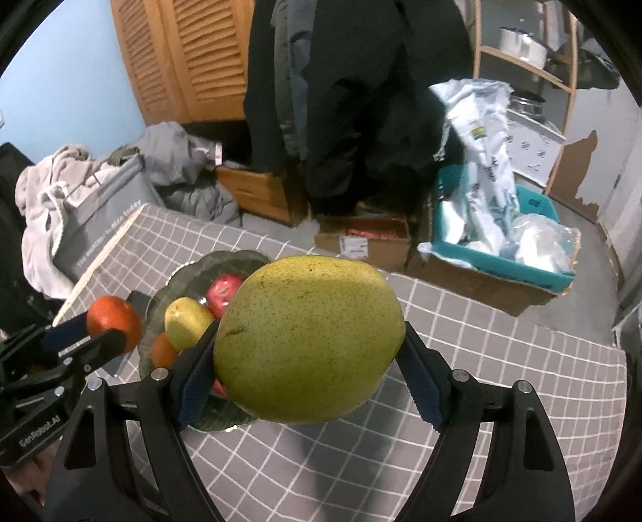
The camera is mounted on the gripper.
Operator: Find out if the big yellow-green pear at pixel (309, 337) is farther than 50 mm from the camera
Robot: yes
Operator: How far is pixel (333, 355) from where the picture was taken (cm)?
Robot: 8 cm
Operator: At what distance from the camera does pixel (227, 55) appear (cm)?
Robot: 48 cm
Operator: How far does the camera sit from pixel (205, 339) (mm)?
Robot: 92 mm
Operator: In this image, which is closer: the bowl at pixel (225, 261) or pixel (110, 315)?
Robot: pixel (110, 315)
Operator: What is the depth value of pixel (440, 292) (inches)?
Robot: 11 in
